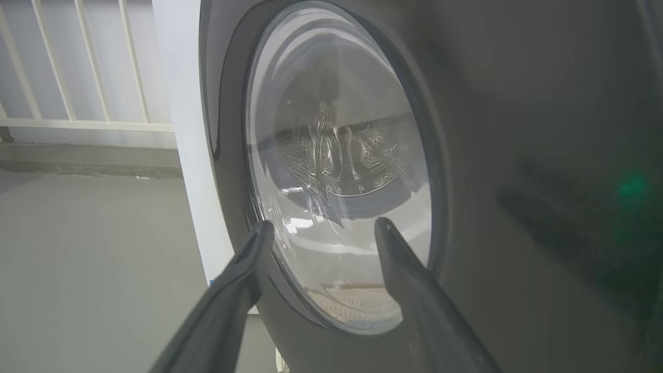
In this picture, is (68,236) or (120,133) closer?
(68,236)

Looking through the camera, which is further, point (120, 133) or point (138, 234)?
point (120, 133)

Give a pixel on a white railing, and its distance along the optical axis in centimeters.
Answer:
(90, 63), 100.6 centimeters

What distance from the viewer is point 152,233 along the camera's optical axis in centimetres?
87.7

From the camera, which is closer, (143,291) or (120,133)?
(143,291)

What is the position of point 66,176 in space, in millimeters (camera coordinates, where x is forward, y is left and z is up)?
(1197, 1278, 9)

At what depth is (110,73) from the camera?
1042 mm

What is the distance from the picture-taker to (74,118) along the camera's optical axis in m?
1.101

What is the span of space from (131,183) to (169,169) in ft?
0.618

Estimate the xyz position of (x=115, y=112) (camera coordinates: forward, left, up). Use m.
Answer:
(1.119, 0.955, 0.293)

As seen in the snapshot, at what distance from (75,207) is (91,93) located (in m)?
0.487

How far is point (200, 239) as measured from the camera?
0.510 metres

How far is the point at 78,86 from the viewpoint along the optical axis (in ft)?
3.419

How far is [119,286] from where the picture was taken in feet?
2.227

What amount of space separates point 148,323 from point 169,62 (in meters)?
0.594

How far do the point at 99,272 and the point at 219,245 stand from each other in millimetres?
499

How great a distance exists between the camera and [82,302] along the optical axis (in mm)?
624

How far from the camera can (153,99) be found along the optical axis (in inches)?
43.80
